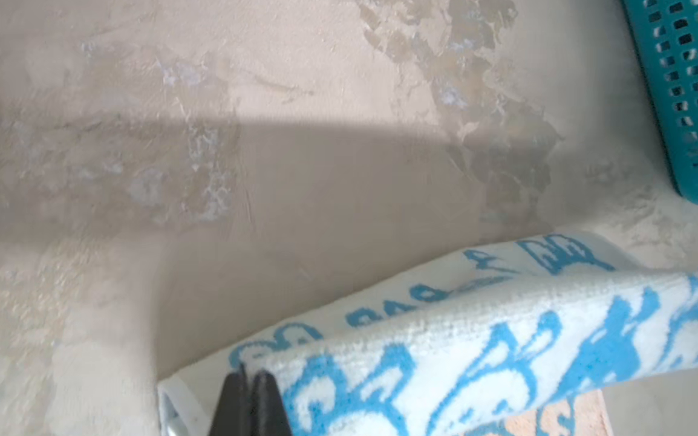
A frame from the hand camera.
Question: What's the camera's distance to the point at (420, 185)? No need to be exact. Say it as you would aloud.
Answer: twenty-five centimetres

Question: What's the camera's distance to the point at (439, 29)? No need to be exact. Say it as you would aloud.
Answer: twenty-six centimetres

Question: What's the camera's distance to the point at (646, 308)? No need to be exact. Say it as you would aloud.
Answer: twenty-two centimetres

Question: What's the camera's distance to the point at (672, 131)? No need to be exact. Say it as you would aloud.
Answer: thirty-six centimetres

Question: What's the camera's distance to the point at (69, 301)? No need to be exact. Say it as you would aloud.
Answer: fifteen centimetres

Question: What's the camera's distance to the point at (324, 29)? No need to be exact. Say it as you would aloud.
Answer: twenty-two centimetres

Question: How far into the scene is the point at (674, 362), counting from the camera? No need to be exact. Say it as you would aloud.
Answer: twenty-four centimetres

